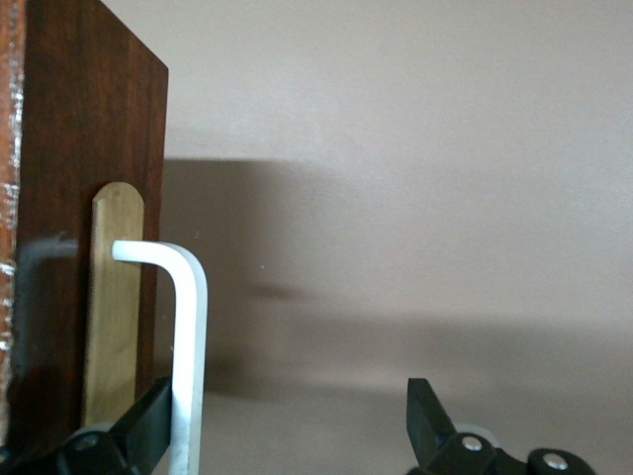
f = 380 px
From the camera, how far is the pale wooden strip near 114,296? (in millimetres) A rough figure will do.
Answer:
147
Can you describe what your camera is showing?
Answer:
Black gripper fingers are at the bottom of the view, near a white bent handle on a dark brown wooden panel, with a plain, shadowed surface behind.
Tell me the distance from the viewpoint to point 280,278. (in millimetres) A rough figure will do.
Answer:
280
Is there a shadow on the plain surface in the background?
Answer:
Yes, there is a shadow.
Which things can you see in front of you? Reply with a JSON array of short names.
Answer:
["dark brown wooden panel", "pale wooden strip", "white bent handle", "black gripper fingers", "plain light wall or surface"]
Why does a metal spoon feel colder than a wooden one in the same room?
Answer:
Metal conducts heat away from the hand faster than wood does.
